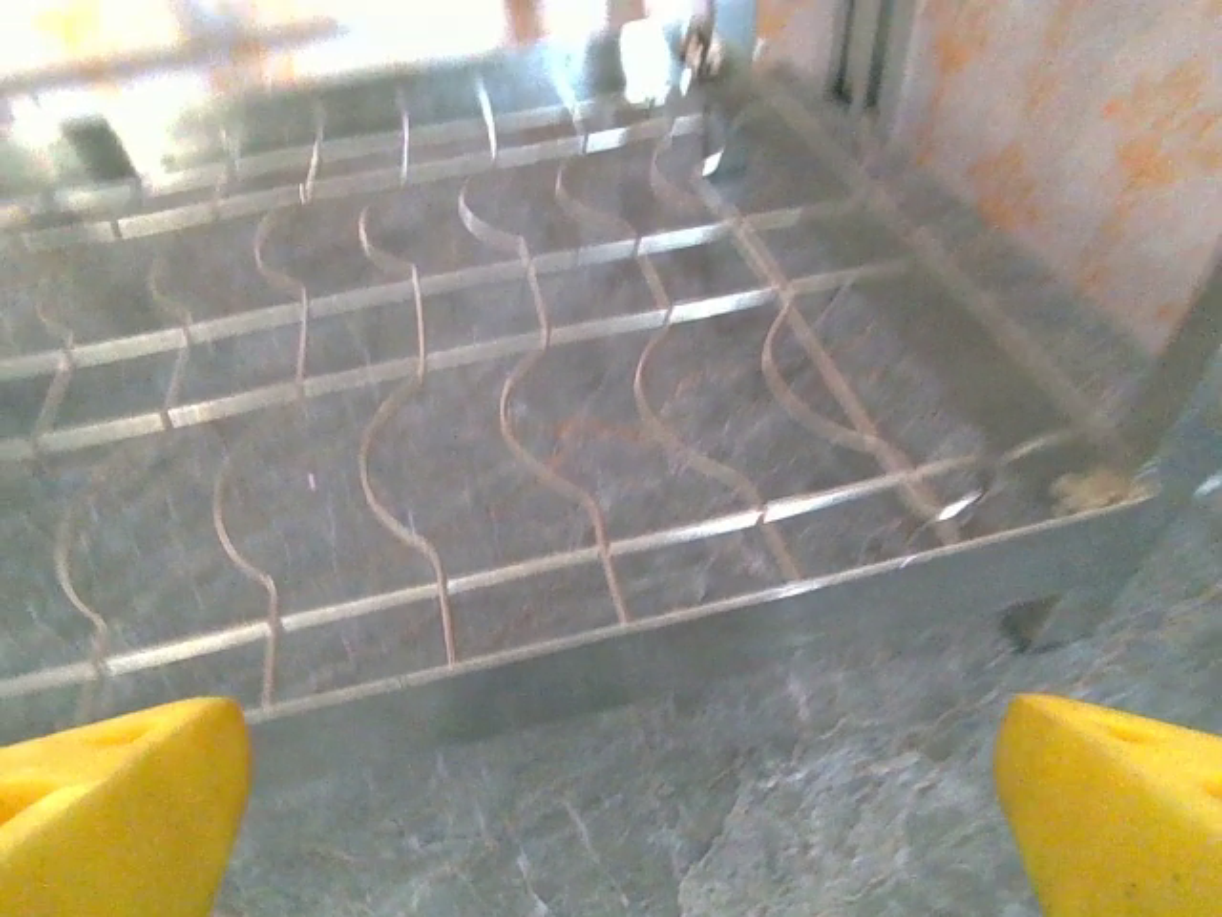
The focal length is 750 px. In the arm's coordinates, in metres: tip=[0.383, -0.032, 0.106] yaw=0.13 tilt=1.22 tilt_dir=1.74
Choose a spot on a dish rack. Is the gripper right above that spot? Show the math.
Dish rack: pixel (573, 648)
Spot straight below the gripper: (660, 910)
Offset right in the image ≈ -0.010 m
Offset up in the image ≈ 0.023 m
Image right, in the arm's axes = (cos(yaw), sin(yaw)) = (cos(0.13), sin(0.13)) = (0.992, 0.130)
Image up, in the arm's axes = (-sin(yaw), cos(yaw)) = (-0.130, 0.992)
Move = offset right × image right + offset up × image up = -0.010 × (0.992, 0.130) + 0.023 × (-0.130, 0.992) = (-0.013, 0.022) m
New position = tip + move = (0.383, -0.032) + (-0.013, 0.022) = (0.370, -0.010) m
Length of the move = √((-0.013)² + 0.022²) = 0.026 m
Lined up (within 0.02 m)? 0.026 ≥ 0.02, so no
